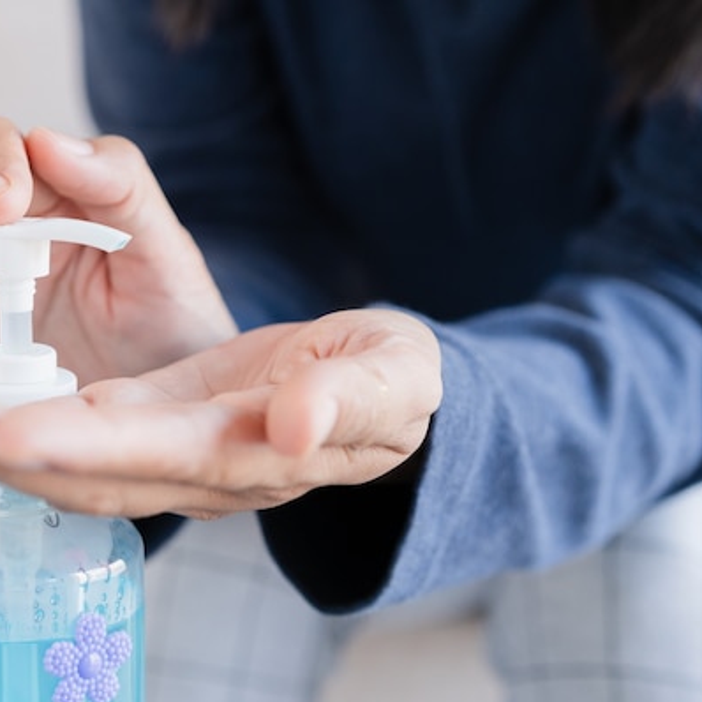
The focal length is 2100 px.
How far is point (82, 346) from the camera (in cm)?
71.1
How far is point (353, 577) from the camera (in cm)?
66.7
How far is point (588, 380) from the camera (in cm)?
75.8
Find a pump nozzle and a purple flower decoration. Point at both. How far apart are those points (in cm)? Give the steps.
Pump nozzle: at (16, 304), depth ≈ 57.5 cm
Purple flower decoration: at (87, 664), depth ≈ 58.4 cm
Offset in the image plane ≈ 10.2 cm
Depth offset = 58.4 − 57.5 = 0.9 cm
Straight-line distance = √(offset in the image plane² + depth offset²) = √(10.2² + 0.9²) = 10.2 cm
